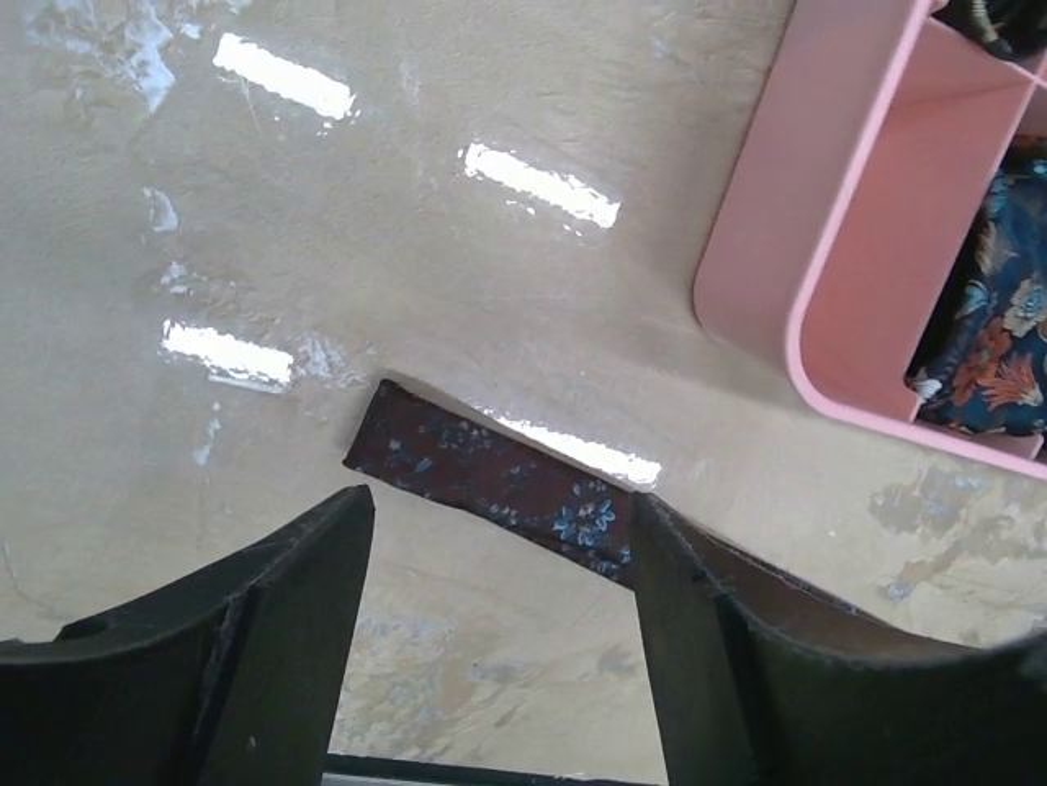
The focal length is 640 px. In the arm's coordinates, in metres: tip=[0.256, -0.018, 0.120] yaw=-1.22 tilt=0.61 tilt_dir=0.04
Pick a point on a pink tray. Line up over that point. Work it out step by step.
Pink tray: at (826, 171)
Going straight down, the gripper lands at: (451, 389)
Gap right in the picture ~ 0.102 m
Gap up in the picture ~ 0.079 m
Picture right, in the arm's axes = (cos(yaw), sin(yaw)) = (cos(-1.22), sin(-1.22)) = (0.344, -0.939)
Picture up, in the arm's axes = (-sin(yaw), cos(yaw)) = (0.939, 0.344)
Move = gap right * picture right + gap up * picture up = 0.102 * (0.344, -0.939) + 0.079 * (0.939, 0.344) = (0.109, -0.069) m
Goal = tip + move = (0.256, -0.018) + (0.109, -0.069) = (0.365, -0.087) m
Distance to move = sqrt(0.109**2 + (-0.069)**2) = 0.129 m
Lined up before moving (within 0.02 m)? 0.129 >= 0.02, so no
